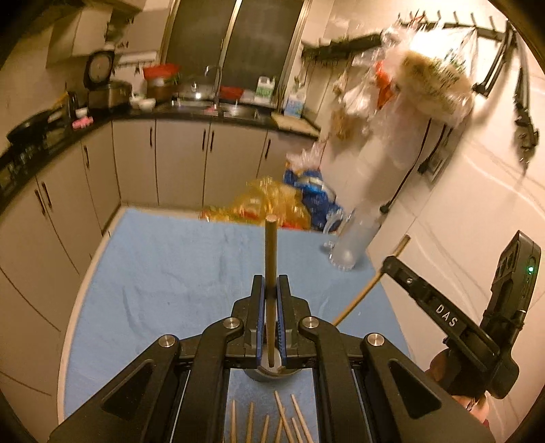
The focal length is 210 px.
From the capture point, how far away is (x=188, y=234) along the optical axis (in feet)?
1.550

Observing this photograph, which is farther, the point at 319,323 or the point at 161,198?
the point at 161,198

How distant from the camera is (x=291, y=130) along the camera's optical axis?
1.225 metres

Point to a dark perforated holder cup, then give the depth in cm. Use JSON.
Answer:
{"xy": [270, 373], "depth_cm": 22.1}

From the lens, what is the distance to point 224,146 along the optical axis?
125.7cm

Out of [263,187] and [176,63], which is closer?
[263,187]

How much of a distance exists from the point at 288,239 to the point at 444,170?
1.650 feet

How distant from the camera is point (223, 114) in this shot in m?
1.176

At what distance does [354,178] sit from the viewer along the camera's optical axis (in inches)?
34.85

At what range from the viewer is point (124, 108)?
3.334 ft

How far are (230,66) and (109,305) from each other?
6.100 feet

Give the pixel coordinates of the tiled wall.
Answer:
(459, 211)

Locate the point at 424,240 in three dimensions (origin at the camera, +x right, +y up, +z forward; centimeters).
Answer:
(45.5, -3.7, 50.0)

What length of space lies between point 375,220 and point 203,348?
485 millimetres

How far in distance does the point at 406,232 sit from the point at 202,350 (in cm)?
69.0

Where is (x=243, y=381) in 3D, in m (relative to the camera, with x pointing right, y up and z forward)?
(-0.044, -0.246, 0.267)

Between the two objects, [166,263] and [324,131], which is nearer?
[166,263]

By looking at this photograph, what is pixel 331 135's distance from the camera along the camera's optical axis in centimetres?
110.6

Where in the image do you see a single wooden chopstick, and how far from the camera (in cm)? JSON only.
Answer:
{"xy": [270, 272], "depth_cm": 11.1}

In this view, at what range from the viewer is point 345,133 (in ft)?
2.952

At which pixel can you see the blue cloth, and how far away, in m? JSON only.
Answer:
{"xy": [163, 266], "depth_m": 0.389}
